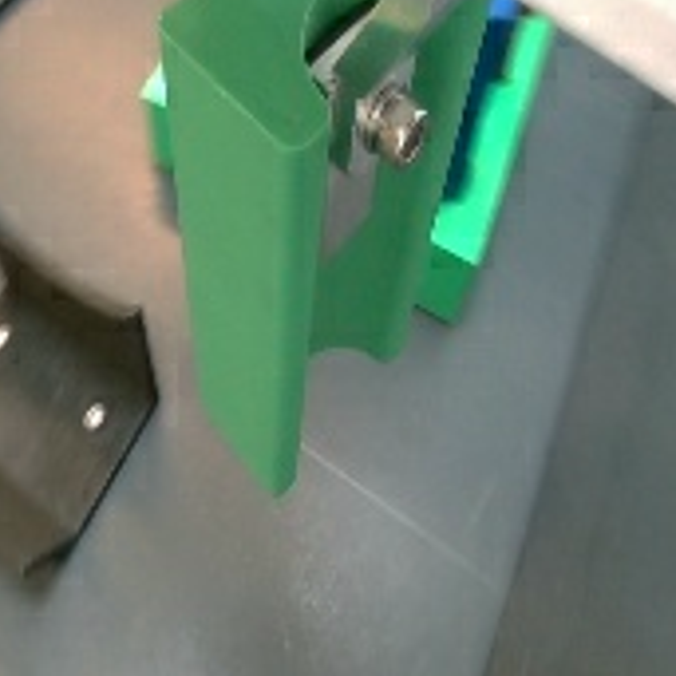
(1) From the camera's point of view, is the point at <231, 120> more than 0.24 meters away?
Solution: No
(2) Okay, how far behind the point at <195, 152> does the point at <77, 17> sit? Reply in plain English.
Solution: That's about 0.378 meters.
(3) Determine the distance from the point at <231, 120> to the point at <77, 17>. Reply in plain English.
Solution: About 0.474 meters, straight-line.
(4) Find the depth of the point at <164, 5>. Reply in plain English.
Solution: Around 0.507 meters.
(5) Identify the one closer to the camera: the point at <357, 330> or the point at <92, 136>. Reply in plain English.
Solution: I'd say the point at <357, 330>.
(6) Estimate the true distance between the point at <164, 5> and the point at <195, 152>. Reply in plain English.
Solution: Just about 0.455 meters.
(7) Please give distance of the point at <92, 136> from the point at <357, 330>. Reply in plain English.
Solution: Best guess: 0.338 meters.
